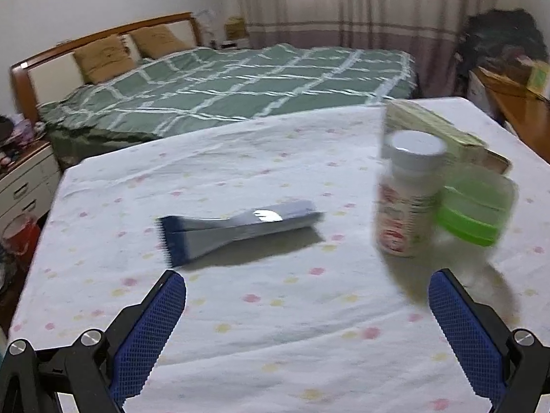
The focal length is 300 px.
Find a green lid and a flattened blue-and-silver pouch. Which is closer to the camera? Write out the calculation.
Green lid: pixel (477, 207), depth ≈ 15.5 cm
Flattened blue-and-silver pouch: pixel (238, 229), depth ≈ 21.4 cm
Comparison: 15.5 < 21.4
Closer: green lid
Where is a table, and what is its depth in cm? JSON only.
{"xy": [306, 359], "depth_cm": 15.3}
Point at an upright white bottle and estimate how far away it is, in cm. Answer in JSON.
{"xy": [406, 198], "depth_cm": 18.7}
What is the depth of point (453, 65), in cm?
252.1
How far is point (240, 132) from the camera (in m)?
0.365
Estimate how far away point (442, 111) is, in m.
0.418
